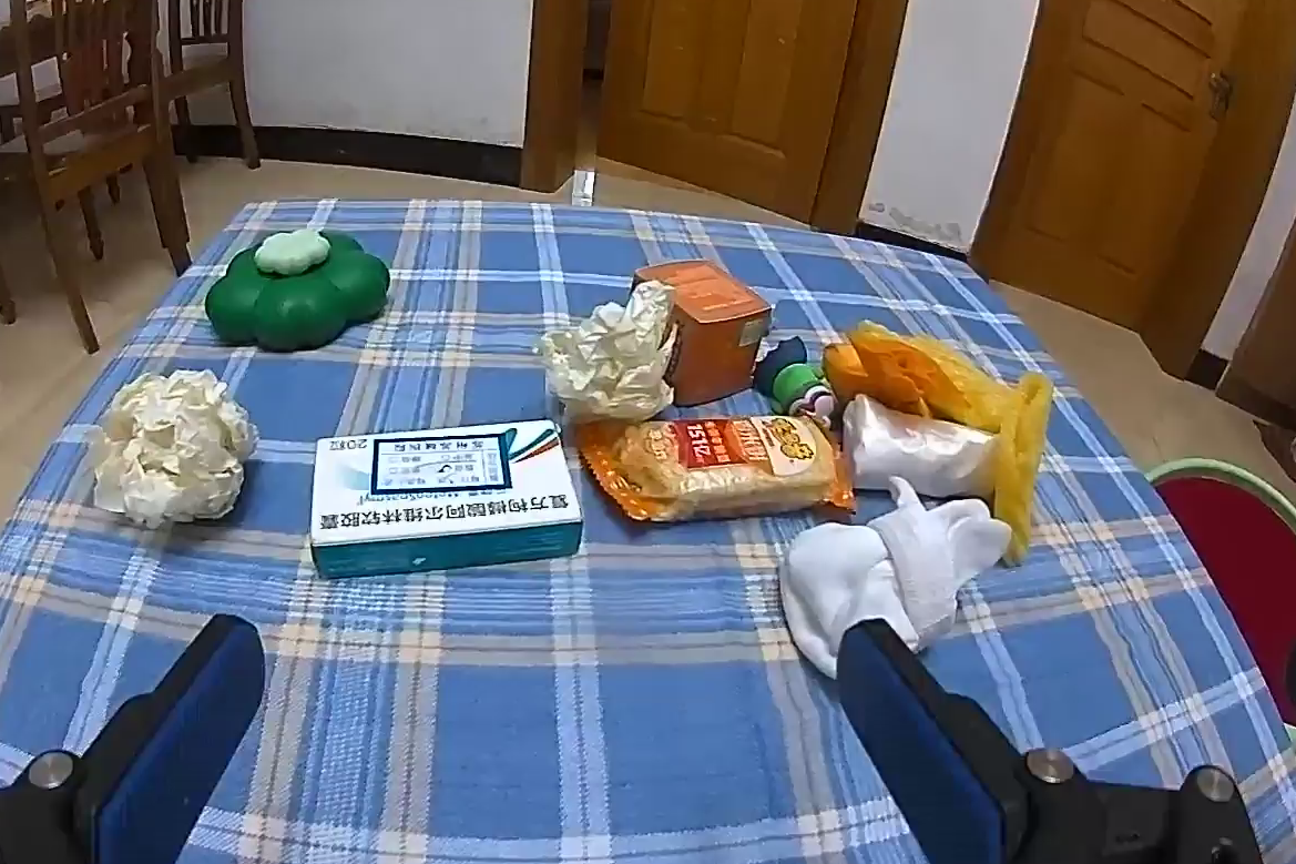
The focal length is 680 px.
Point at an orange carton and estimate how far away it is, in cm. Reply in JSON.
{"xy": [703, 331], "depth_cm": 27.4}
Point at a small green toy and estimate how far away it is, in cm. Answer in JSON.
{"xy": [797, 386], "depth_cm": 29.1}
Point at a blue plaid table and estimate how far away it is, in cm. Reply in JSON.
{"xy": [564, 746], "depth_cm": 17.8}
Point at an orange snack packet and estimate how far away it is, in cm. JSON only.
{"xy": [720, 467], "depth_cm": 24.1}
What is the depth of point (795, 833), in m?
0.157
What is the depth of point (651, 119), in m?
2.084
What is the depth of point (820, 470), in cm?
24.3
